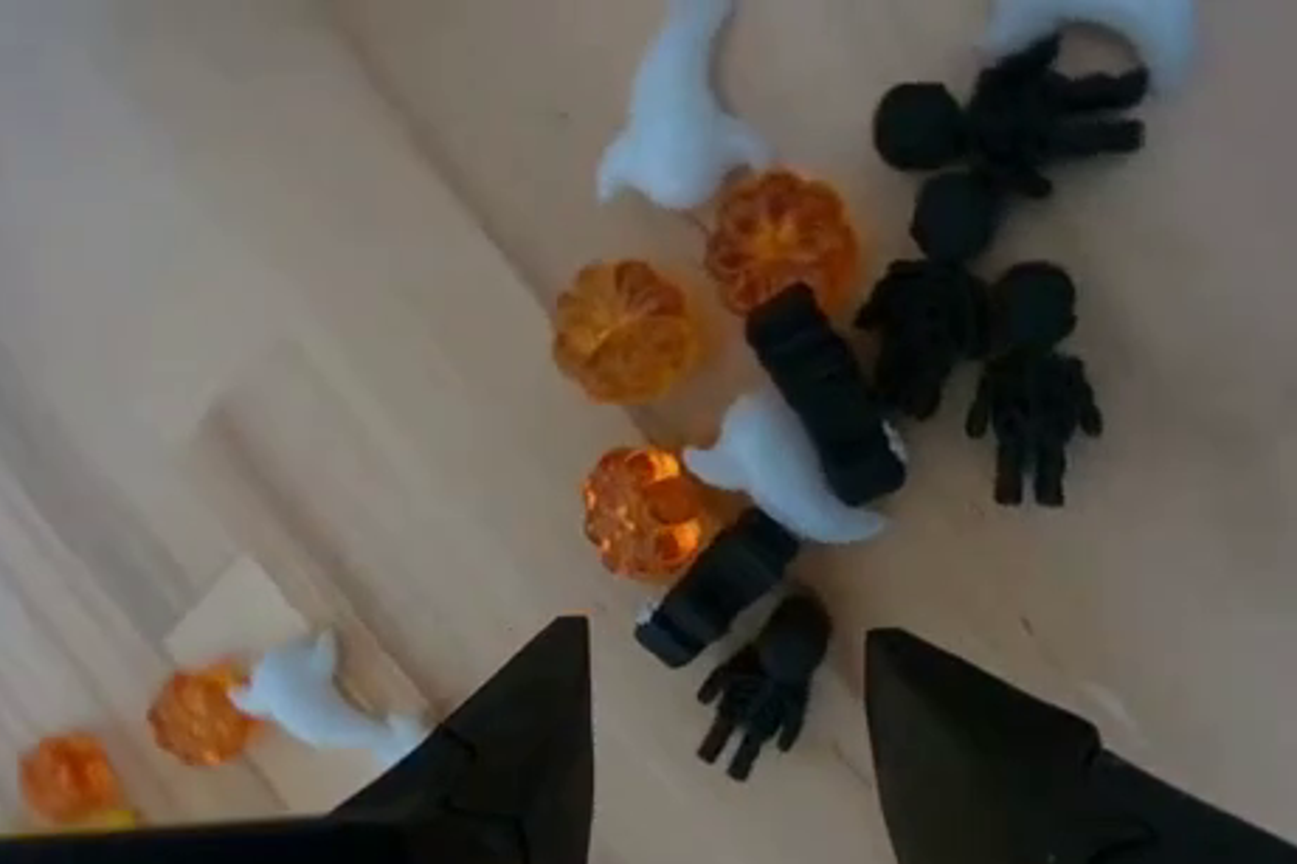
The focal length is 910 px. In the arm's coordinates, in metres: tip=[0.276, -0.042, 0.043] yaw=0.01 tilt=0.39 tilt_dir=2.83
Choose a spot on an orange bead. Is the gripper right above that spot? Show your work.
Orange bead: at (783, 240)
Where the gripper would land: (865, 566)
Error right in the image ≈ -0.011 m
Error up in the image ≈ 0.052 m
Image right, in the arm's axes = (cos(yaw), sin(yaw)) = (cos(0.01), sin(0.01)) = (1.000, 0.010)
Image up, in the arm's axes = (-sin(yaw), cos(yaw)) = (-0.010, 1.000)
Move = error right * image right + error up * image up = -0.011 * (1.000, 0.010) + 0.052 * (-0.010, 1.000) = (-0.012, 0.052) m
Target = tip + move = (0.276, -0.042) + (-0.012, 0.052) = (0.264, 0.010) m
Distance to move = sqrt((-0.012)^2 + 0.052^2) = 0.053 m
Lined up (within 0.02 m)? 0.053 >= 0.02, so no
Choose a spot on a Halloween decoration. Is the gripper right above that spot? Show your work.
Halloween decoration: at (758, 688)
Where the gripper would land: (865, 566)
Error right in the image ≈ -0.015 m
Error up in the image ≈ -0.020 m
Image right, in the arm's axes = (cos(yaw), sin(yaw)) = (cos(0.01), sin(0.01)) = (1.000, 0.010)
Image up, in the arm's axes = (-sin(yaw), cos(yaw)) = (-0.010, 1.000)
Move = error right * image right + error up * image up = -0.015 * (1.000, 0.010) + (-0.020) * (-0.010, 1.000) = (-0.015, -0.020) m
Target = tip + move = (0.276, -0.042) + (-0.015, -0.020) = (0.261, -0.062) m
Distance to move = sqrt((-0.015)^2 + (-0.020)^2) = 0.025 m
Lined up (within 0.02 m)? 0.025 >= 0.02, so no
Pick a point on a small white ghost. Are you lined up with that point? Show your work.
Small white ghost: at (682, 142)
Where the gripper would land: (865, 566)
Error right in the image ≈ -0.026 m
Error up in the image ≈ 0.067 m
Image right, in the arm's axes = (cos(yaw), sin(yaw)) = (cos(0.01), sin(0.01)) = (1.000, 0.010)
Image up, in the arm's axes = (-sin(yaw), cos(yaw)) = (-0.010, 1.000)
Move = error right * image right + error up * image up = -0.026 * (1.000, 0.010) + 0.067 * (-0.010, 1.000) = (-0.027, 0.067) m
Target = tip + move = (0.276, -0.042) + (-0.027, 0.067) = (0.249, 0.025) m
Distance to move = sqrt((-0.027)^2 + 0.067^2) = 0.072 m
Lined up (within 0.02 m)? 0.072 >= 0.02, so no
